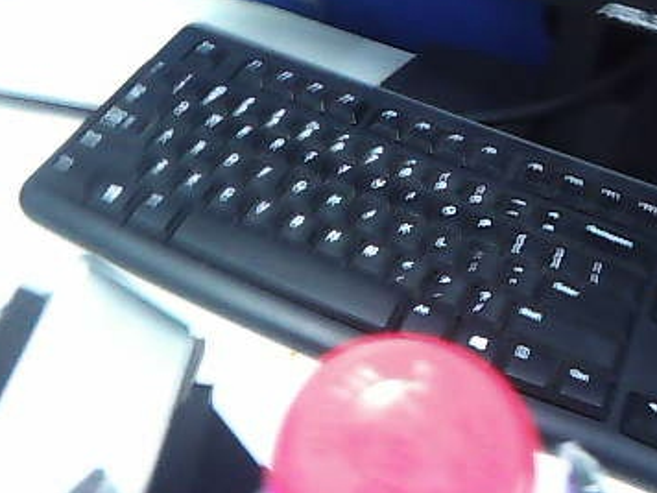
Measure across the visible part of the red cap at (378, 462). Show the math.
Actual span ≈ 2.8 cm
Endpoints: (272, 461), (536, 465)
Apparent span = √((536 − 272)² + (465 − 461)²) = 264 px
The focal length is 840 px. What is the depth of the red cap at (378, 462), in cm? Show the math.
Depth = focal length × actual span / apparent span = 840 × 2.8 / 264 = 8.9 cm
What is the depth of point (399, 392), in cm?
9.4
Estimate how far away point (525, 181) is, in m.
0.425
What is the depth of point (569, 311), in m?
0.375
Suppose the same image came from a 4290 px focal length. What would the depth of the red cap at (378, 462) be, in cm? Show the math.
Depth = focal length × actual span / apparent span = 4290 × 2.8 / 264 = 45.5 cm
